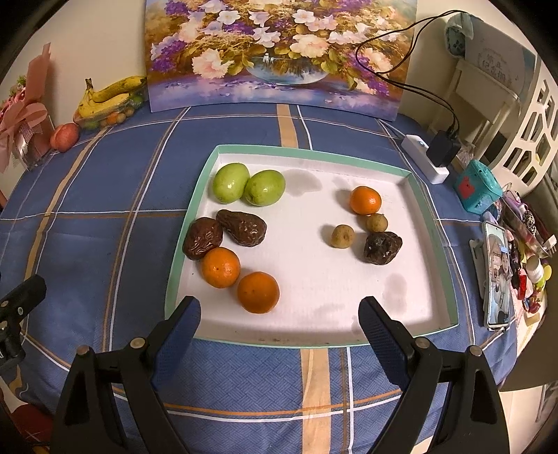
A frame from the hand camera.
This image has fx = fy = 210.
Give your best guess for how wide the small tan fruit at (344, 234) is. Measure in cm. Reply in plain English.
The physical width of the small tan fruit at (344, 234) comes out to 2.4 centimetres.

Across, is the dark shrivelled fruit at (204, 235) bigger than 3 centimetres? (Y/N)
Y

